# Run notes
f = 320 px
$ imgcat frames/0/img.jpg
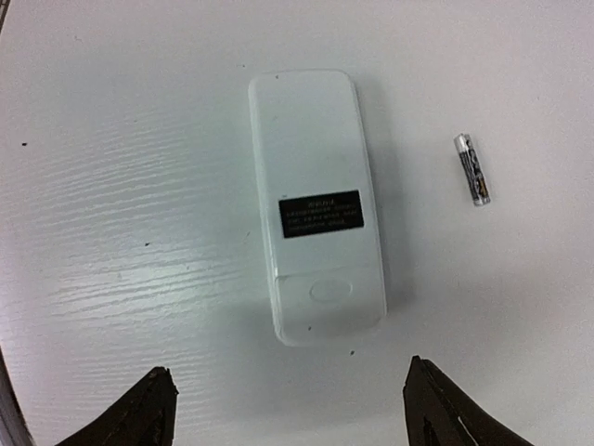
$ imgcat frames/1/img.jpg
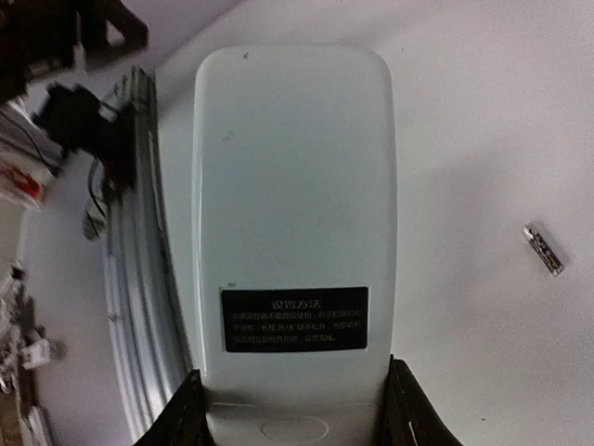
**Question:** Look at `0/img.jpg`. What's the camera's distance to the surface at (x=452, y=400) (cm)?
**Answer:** ~6.6 cm.

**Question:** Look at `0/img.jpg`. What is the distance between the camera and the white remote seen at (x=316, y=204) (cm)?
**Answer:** ~14.2 cm.

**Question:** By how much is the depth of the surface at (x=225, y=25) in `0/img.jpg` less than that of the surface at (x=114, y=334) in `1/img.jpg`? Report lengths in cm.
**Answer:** 16.8 cm.

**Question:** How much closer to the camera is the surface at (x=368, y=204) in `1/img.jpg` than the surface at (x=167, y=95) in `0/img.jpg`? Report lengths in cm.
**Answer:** 8.0 cm.

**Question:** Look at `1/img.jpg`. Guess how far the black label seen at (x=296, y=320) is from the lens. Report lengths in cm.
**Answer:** ~7.7 cm.

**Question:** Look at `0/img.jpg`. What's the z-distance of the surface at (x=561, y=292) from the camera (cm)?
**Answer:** ~17.2 cm.

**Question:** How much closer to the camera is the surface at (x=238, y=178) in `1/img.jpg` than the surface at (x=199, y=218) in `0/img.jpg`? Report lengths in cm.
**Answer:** 7.8 cm.

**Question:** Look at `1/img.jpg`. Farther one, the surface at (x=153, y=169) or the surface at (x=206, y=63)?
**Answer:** The surface at (x=153, y=169).

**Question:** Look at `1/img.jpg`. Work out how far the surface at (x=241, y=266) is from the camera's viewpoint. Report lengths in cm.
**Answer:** ~7.7 cm.

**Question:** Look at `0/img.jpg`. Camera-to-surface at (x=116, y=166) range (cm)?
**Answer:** ~15.3 cm.

